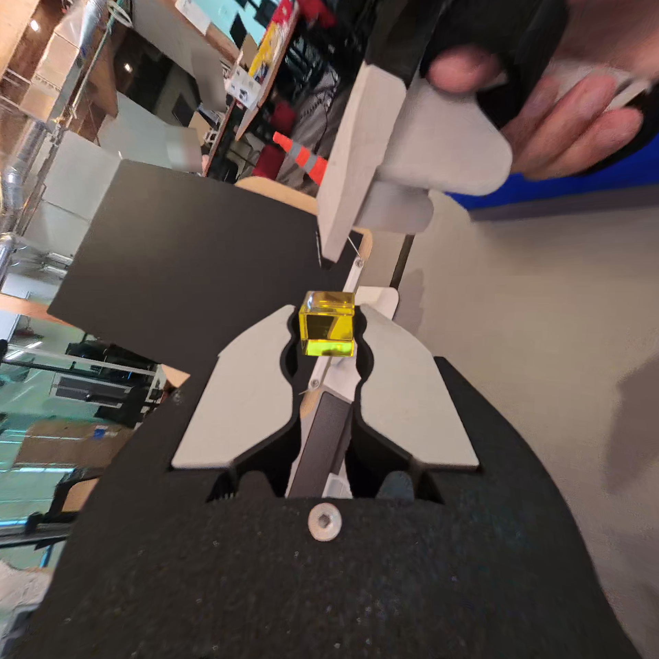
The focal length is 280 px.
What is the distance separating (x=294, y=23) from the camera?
215.4cm

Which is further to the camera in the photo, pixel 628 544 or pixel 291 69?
pixel 291 69

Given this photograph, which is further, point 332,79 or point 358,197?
point 332,79

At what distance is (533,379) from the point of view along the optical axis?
1.020 ft

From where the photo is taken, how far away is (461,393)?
0.261ft

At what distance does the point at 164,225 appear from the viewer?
431 mm

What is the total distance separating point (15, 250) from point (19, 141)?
4.752ft

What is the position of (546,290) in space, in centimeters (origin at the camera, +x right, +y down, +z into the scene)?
(25.9, -4.7, 32.9)

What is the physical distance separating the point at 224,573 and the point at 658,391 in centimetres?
35.9

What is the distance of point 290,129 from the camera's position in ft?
13.74

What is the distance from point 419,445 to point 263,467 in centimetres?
3.8

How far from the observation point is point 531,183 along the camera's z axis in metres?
0.34

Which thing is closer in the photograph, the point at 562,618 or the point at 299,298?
the point at 562,618

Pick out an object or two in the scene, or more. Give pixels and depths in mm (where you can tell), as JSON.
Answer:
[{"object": "black board", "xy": [178, 257], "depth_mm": 421}, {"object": "grey table", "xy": [535, 321], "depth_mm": 329}, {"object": "clear yellow cube", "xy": [328, 326]}, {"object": "orange cone", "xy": [303, 157], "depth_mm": 1746}]

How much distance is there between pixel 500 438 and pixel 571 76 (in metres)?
0.15

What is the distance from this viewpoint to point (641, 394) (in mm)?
245

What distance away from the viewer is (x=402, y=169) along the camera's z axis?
0.09 metres

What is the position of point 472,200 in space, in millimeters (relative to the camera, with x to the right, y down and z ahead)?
(218, -196, 421)
